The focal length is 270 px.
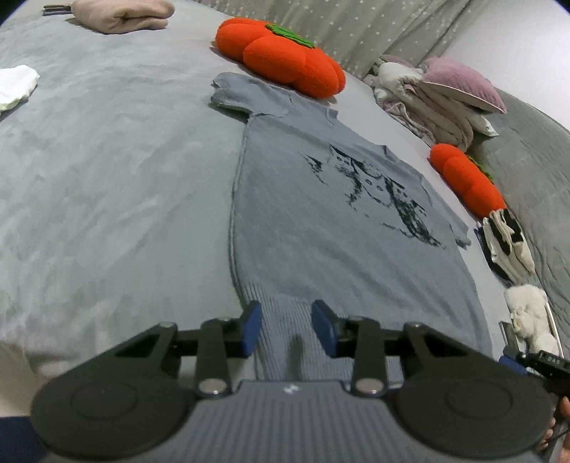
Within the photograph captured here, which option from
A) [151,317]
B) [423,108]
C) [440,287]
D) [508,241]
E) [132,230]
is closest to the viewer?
[151,317]

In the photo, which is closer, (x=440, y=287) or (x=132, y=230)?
(x=132, y=230)

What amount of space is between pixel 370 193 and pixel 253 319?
0.330m

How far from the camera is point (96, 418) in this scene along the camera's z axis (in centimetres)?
3.8

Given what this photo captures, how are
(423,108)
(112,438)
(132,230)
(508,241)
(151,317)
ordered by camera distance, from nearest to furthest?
(112,438) < (151,317) < (132,230) < (508,241) < (423,108)

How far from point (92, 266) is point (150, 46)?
0.508 meters

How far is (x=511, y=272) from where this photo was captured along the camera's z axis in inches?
22.61

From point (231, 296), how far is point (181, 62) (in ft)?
1.508

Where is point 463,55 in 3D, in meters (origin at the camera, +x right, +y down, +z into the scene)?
(1.562, -1.722, 1.549)

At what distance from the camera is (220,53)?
0.499 m

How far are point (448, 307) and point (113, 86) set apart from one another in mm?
563

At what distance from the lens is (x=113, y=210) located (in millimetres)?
171

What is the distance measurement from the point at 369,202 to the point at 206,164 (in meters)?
0.239

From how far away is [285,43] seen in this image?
488mm

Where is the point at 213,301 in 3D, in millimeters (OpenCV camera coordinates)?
(-54, 39, 176)

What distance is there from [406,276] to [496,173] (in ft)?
3.660

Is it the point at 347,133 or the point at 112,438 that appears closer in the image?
the point at 112,438

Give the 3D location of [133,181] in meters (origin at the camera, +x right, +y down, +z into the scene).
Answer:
(-0.136, -0.055, 0.196)

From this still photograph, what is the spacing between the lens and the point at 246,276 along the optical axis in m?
0.201

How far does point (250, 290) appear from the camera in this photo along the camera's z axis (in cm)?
19.4

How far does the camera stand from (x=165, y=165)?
0.735ft

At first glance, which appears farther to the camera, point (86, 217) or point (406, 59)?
point (406, 59)

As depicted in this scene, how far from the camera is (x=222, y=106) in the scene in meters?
0.328
